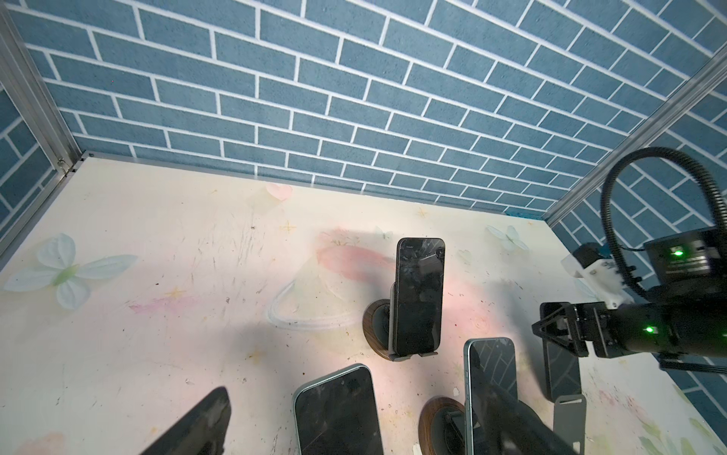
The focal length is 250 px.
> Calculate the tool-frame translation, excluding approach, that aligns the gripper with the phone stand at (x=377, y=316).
right 4.1 centimeters / down 18.3 centimeters
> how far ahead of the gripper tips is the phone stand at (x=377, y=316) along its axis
25.5 centimeters
